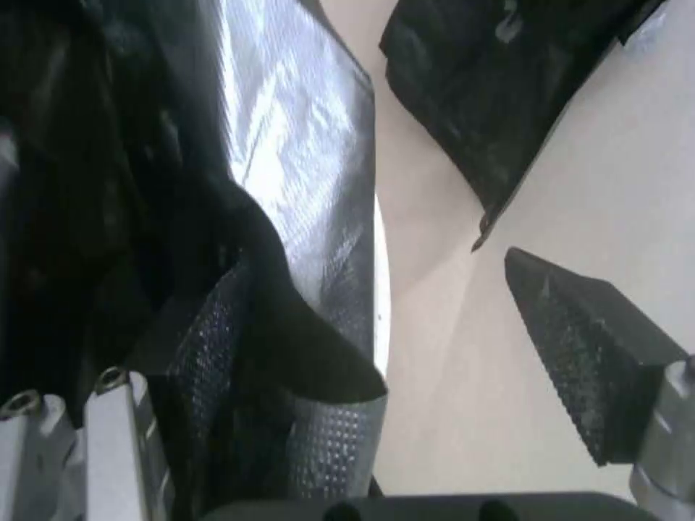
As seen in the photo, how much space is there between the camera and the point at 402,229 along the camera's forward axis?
514 millimetres

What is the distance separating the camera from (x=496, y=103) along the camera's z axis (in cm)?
39.0

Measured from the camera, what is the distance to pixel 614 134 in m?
0.365

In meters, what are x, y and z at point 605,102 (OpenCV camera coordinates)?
(0.266, -0.123, 0.363)

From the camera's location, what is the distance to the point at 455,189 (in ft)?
1.516

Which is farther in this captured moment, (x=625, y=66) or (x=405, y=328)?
(x=405, y=328)

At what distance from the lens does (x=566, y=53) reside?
35.6 cm

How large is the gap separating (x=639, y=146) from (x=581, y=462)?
11.79 inches

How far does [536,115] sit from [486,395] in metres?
0.290

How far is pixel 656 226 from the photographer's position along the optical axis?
0.362m

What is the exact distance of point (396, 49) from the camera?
40.8 cm

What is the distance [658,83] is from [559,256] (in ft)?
0.509

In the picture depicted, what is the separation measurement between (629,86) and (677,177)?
82 mm

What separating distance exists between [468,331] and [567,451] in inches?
6.60

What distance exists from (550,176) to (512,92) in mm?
88

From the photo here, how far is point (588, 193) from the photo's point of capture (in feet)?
1.270

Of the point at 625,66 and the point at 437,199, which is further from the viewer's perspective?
the point at 437,199

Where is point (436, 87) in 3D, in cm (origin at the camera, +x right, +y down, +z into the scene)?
(10.3, -15.1, 41.1)

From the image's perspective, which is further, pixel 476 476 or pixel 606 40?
pixel 476 476

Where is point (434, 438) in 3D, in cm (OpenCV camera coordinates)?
(13.7, 21.5, 56.3)

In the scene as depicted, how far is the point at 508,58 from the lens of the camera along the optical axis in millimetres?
375
